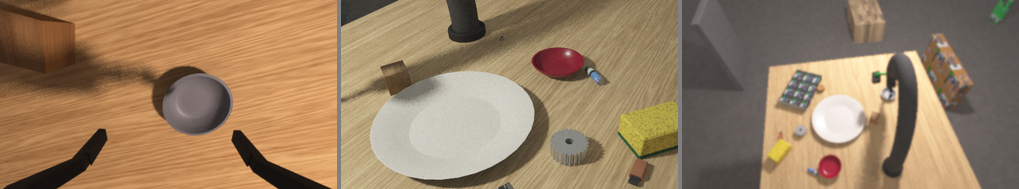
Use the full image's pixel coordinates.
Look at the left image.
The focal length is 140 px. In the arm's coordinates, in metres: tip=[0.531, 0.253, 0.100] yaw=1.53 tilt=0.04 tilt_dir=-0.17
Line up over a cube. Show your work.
Cube: pixel (30, 39)
Going straight down, the gripper lands at: (170, 96)
Gap right in the image ≈ -0.113 m
Gap up in the image ≈ 0.061 m
Image right, in the arm's axes = (cos(yaw), sin(yaw)) = (cos(1.53), sin(1.53)) = (0.041, 0.999)
Image up, in the arm's axes = (-sin(yaw), cos(yaw)) = (-0.999, 0.041)
Move = gap right × image right + gap up × image up = -0.113 × (0.041, 0.999) + 0.061 × (-0.999, 0.041) = (-0.066, -0.110) m
New position = tip + move = (0.531, 0.253) + (-0.066, -0.110) = (0.465, 0.143) m
Distance to move = √((-0.066)² + (-0.110)²) = 0.128 m
Already lined up (within 0.02 m)? 0.128 ≥ 0.02, so no
